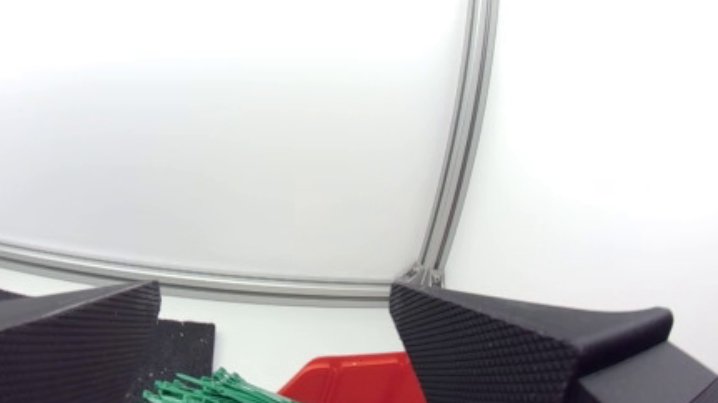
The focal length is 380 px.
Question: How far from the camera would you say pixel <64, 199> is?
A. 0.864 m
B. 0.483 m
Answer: B

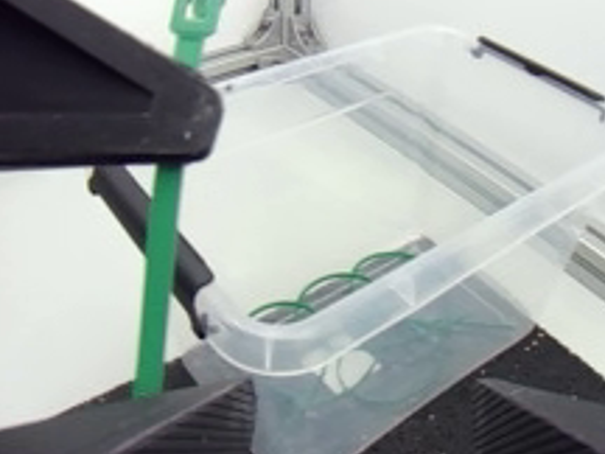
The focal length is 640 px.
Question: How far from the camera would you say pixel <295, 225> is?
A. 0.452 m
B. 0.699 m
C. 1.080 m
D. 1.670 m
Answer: A

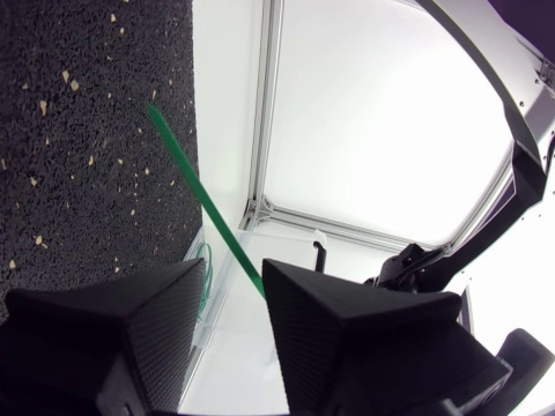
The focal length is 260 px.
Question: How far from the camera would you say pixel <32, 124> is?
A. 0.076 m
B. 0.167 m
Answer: A

